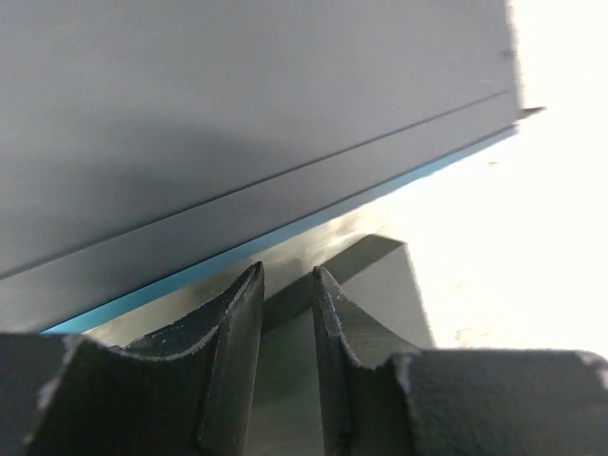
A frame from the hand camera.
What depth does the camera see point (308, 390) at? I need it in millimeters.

153

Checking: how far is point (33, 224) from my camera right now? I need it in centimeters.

8.6

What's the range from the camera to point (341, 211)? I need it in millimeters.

128

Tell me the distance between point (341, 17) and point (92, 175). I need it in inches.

3.4

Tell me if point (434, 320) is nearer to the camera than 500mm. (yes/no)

Yes

